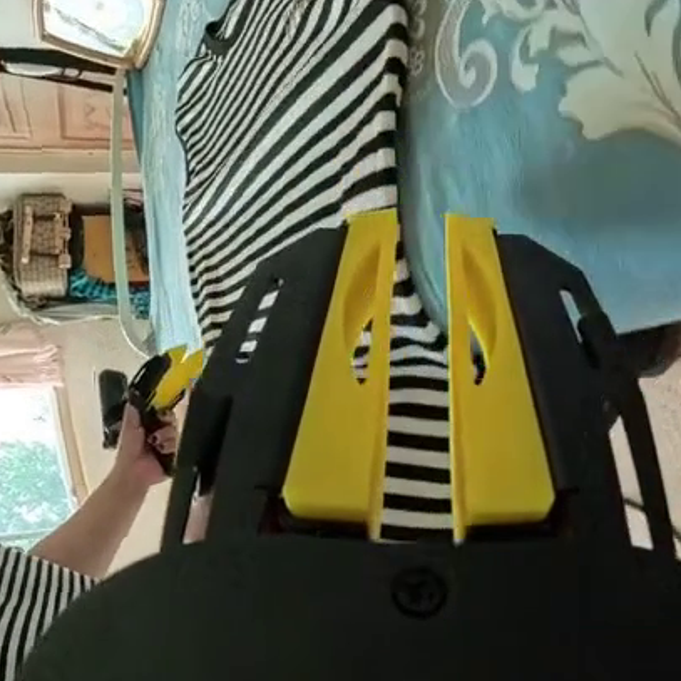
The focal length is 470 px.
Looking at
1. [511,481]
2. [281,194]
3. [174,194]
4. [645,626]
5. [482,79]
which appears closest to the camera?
[645,626]

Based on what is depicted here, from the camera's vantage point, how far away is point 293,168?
0.968 ft

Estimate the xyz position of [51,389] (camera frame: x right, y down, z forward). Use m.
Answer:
(-1.670, 0.350, 2.499)

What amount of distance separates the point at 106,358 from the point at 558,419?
2.947m

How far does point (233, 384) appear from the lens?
8.3cm

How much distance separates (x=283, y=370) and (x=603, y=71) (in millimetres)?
117

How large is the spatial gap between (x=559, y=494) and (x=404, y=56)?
0.190 m

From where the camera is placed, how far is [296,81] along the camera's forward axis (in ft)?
0.904

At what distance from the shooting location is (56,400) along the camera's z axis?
8.172 ft

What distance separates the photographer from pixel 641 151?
9.9 centimetres

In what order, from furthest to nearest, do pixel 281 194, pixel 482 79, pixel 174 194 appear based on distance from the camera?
pixel 174 194, pixel 281 194, pixel 482 79

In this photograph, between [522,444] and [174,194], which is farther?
[174,194]

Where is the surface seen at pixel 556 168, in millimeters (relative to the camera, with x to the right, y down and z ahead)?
(66, -51, 126)

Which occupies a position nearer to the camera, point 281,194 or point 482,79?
point 482,79

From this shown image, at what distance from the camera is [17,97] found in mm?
1232

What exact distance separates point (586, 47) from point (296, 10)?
24.1 centimetres

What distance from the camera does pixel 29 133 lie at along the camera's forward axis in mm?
1492

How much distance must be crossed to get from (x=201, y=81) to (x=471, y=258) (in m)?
0.526

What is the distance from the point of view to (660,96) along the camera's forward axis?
0.090m

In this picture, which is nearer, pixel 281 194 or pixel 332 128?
pixel 332 128

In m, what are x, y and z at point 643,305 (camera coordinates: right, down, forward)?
(0.094, -0.007, 0.126)

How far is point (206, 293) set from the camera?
511 mm

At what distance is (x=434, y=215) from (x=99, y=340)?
9.335 feet
